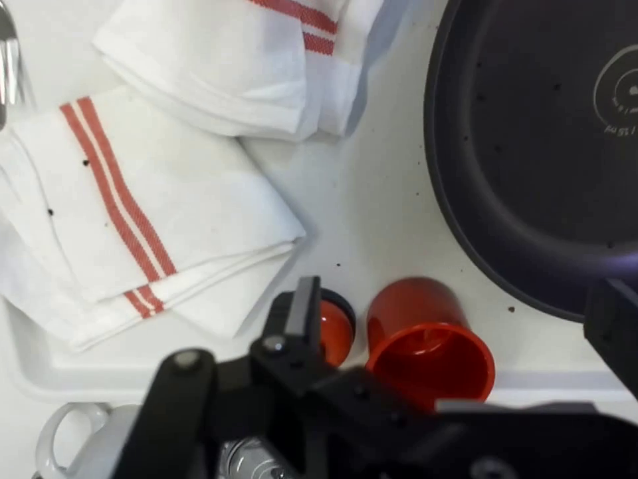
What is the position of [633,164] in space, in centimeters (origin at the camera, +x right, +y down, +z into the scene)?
(23.6, -5.6, 34.8)

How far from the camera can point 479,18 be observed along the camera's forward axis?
0.310 metres

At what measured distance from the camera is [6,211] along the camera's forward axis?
37.9 cm

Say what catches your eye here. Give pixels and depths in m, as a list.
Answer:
- mug (414, 305): 0.354 m

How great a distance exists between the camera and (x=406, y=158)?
1.180 ft

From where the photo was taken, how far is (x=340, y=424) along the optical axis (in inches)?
3.54

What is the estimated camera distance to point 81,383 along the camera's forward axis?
1.415 ft

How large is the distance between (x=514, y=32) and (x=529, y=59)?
0.071ft

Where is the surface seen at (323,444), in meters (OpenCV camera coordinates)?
(0.001, 0.041, 0.096)

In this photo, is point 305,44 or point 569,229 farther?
point 569,229

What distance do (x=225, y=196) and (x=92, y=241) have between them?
11.0 cm

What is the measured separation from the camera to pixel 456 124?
13.39 inches

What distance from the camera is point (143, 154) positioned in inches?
14.10

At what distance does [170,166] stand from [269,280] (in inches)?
4.44

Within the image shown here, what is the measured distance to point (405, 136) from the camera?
13.93 inches

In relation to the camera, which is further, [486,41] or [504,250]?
[504,250]

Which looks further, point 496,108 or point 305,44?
point 496,108

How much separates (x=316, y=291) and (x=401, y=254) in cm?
25.2
